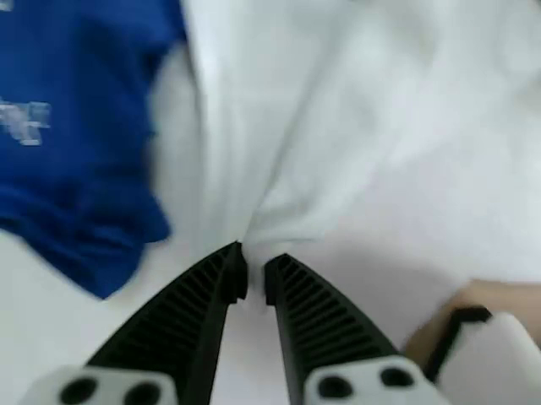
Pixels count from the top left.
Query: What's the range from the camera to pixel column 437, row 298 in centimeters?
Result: I'd estimate 18.8 cm.
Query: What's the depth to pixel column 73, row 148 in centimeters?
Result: Pixel column 73, row 148 sits about 17.4 cm away.
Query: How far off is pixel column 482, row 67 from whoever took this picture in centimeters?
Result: Around 15.3 cm.
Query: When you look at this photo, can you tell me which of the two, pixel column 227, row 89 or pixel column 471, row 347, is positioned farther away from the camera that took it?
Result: Pixel column 227, row 89, I'd say.
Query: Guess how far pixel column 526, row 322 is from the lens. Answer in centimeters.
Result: 18.4 cm or so.
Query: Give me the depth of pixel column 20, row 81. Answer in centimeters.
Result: Looks like 18.0 cm.
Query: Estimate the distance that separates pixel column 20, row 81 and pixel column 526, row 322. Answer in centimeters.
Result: Just about 26.7 cm.
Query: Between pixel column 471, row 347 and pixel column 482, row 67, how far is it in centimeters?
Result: I'd say 11.6 cm.
